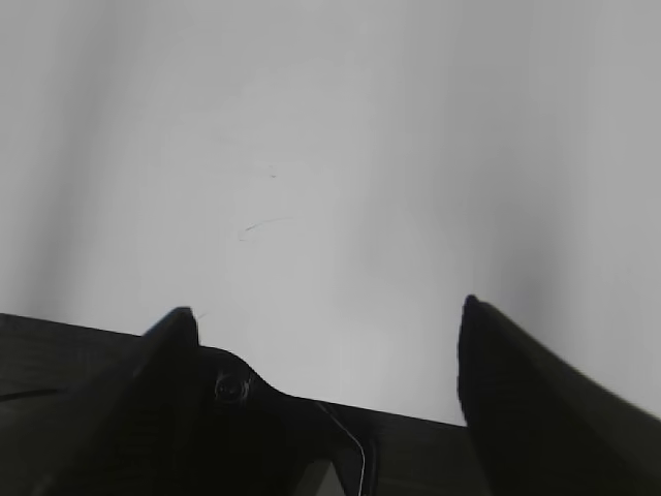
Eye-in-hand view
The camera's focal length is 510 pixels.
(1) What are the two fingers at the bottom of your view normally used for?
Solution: They are used for gripping and holding objects.
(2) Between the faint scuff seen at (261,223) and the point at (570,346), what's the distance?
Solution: 247 millimeters
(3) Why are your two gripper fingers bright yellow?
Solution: They aren't yellow; the gripper fingers in view are black.
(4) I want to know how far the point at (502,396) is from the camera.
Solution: 95 millimeters
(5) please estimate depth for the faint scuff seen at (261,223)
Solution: 407 millimeters
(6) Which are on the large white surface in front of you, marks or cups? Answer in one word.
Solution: Marks
